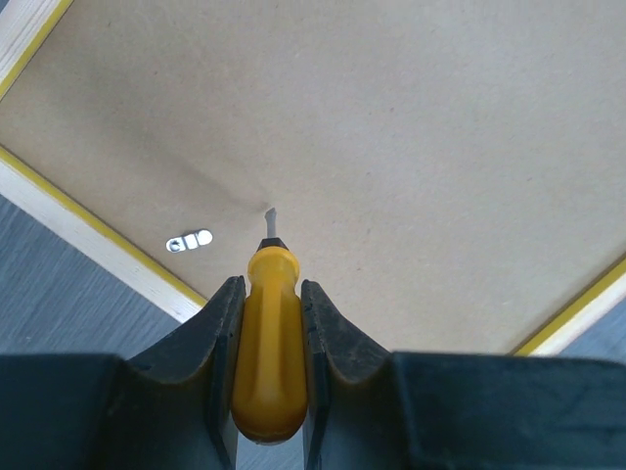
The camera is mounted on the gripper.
[request] What distance separates the spot at pixel [538, 270] from the spot at pixel [242, 177]? (in cm) Format: JSON
[reply] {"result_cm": 18.2}
[request] Please report the distance between the lens and the spot at pixel [144, 330]. (in cm) Format: JSON
[reply] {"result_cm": 23.8}
[request] How far apart, point to point, are the spot at pixel [527, 222] and the spot at pixel [144, 330]? (in cm) Format: JSON
[reply] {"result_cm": 22.7}
[request] depth of the spot at pixel [513, 360]
(in cm) Format: JSON
[reply] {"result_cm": 3.5}
[request] The spot at pixel [527, 222]: how much farther than the spot at pixel [242, 177]? (in cm) Format: JSON
[reply] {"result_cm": 3.5}
[request] Estimate the true distance between the spot at pixel [513, 360] and the spot at pixel [179, 136]. (in cm) Format: JSON
[reply] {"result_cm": 19.3}
[request] The spot at pixel [179, 136] closer than 30 cm to the lens? Format: JSON
[reply] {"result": true}
[request] Which of these two is further from the camera: the spot at pixel [538, 270], the spot at pixel [142, 283]? Format: JSON
[reply] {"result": "spot at pixel [538, 270]"}
